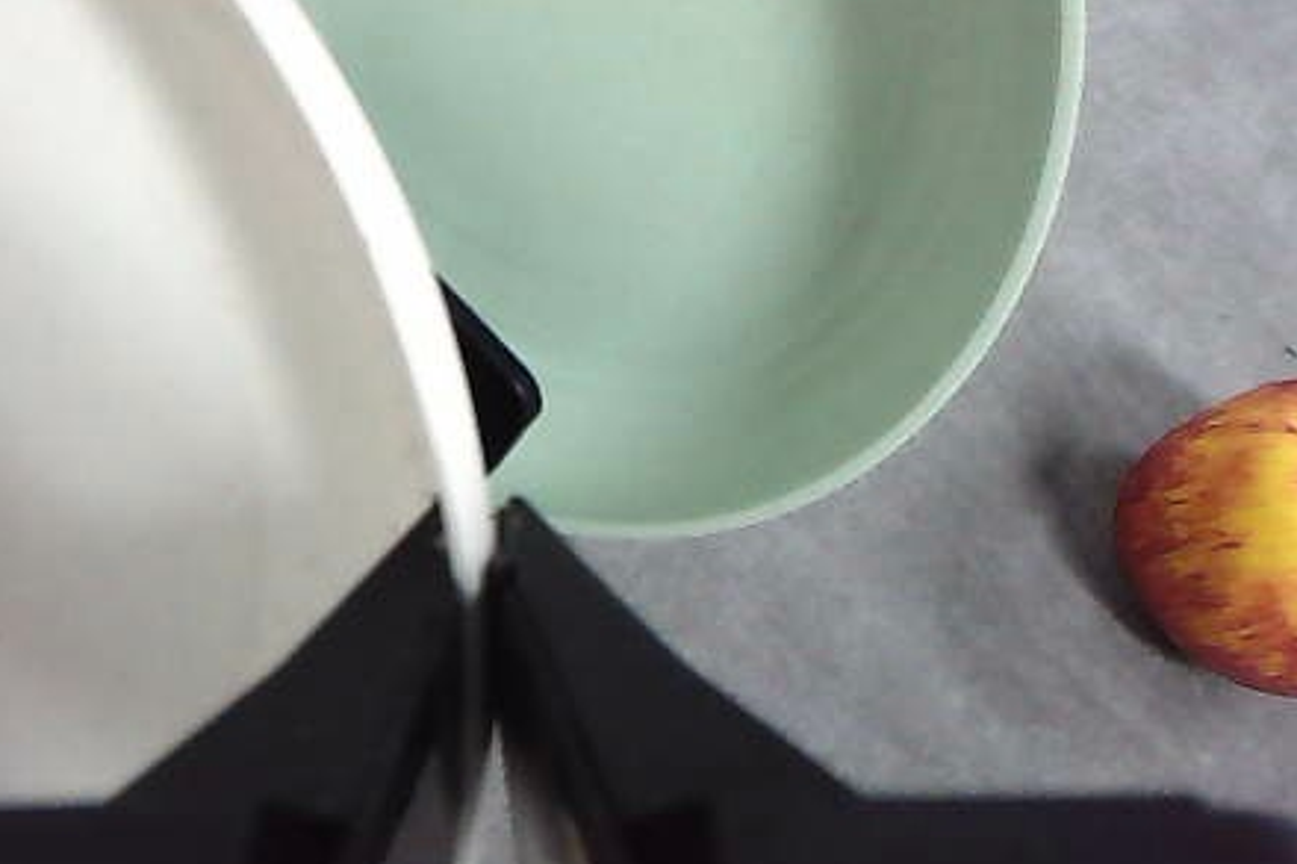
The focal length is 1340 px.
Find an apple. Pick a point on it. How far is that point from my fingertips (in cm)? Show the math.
Where the fingertips would meet: at (478, 545), depth ≈ 13.3 cm
Apple: at (1260, 514), depth ≈ 29.3 cm
Ahead = object depth - fingertip depth = 29.3 - 13.3 = 16.0 cm
Right of the fingertips ≈ 17.0 cm
Down from the fingertips ≈ 2.5 cm
Distance = √(ahead² + right² + down²) = √(16.0² + 17.0² + 2.5²) = 23.5 cm
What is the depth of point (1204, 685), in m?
0.334
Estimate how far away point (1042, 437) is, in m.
0.359
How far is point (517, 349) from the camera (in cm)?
28.4
